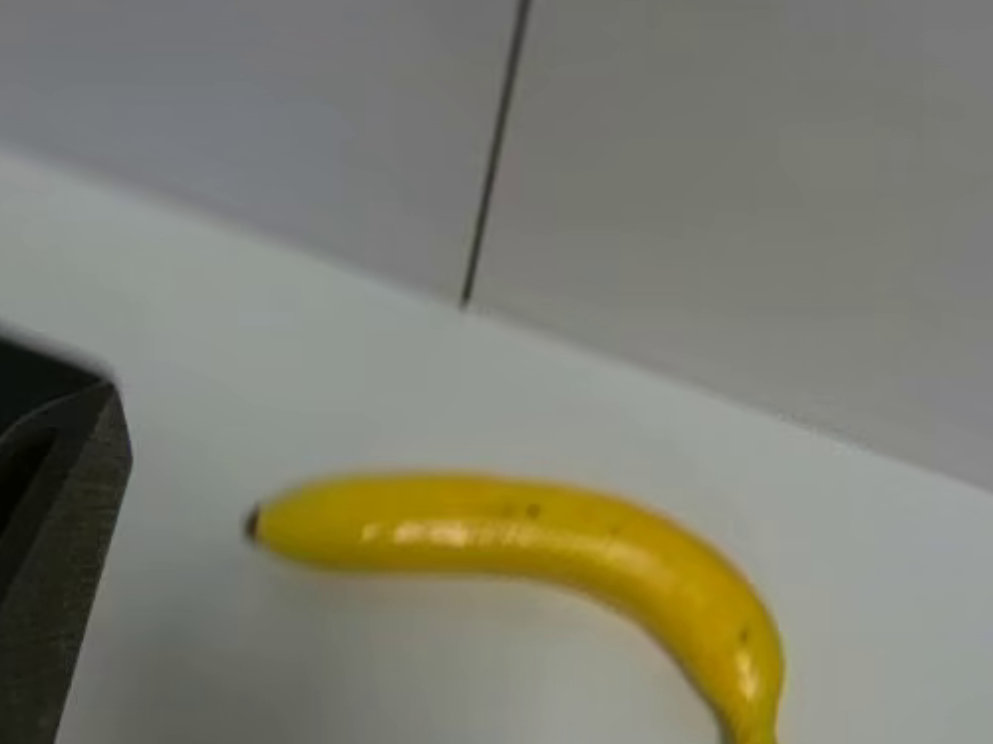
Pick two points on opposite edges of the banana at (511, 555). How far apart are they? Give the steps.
Actual size: about 16.7 cm
Edge pixels: (350, 476), (779, 688)
Apparent size = sqrt((779 - 350)^2 + (688 - 476)^2) = 479 px
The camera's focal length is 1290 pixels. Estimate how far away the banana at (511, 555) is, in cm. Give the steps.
Distance = focal length * actual size / apparent size = 1290 * 16.7 / 479 = 45.0 cm
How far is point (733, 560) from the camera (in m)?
0.505
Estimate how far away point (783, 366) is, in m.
0.521
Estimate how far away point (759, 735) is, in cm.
44.1
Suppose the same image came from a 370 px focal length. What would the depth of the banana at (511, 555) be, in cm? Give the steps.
Distance = focal length * actual size / apparent size = 370 * 16.7 / 479 = 12.9 cm
